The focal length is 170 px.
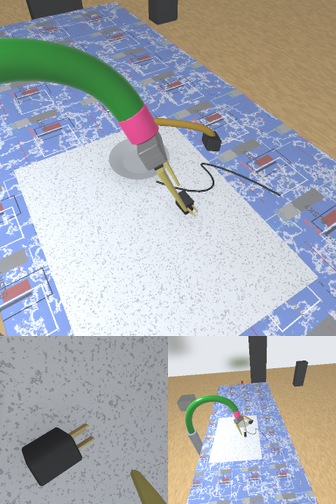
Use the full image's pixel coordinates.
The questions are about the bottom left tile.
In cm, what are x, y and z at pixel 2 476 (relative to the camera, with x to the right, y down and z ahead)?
(-7.0, 4.9, 13.8)

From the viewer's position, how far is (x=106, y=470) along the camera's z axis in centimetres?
18.6

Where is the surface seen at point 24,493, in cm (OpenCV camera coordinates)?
(-5.4, 6.8, 14.9)

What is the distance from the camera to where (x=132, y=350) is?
177 mm

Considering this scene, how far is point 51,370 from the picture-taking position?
0.143 m

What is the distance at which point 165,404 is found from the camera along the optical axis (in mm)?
208

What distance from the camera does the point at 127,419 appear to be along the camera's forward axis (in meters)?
0.188

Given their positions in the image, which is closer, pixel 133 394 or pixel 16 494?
pixel 16 494

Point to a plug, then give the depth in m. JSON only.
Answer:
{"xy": [53, 453], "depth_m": 0.116}

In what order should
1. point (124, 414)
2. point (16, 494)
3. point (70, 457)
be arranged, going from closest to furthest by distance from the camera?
point (70, 457) → point (16, 494) → point (124, 414)

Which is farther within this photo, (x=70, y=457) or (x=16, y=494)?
(x=16, y=494)

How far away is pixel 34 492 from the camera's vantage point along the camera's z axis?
0.153 meters

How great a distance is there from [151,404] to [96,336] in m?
0.095

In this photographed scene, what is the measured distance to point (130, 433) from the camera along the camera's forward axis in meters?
0.192

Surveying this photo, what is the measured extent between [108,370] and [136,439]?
0.083 metres

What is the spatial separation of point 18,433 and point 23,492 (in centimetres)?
5.6

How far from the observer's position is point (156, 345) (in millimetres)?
189

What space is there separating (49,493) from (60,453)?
0.214 ft
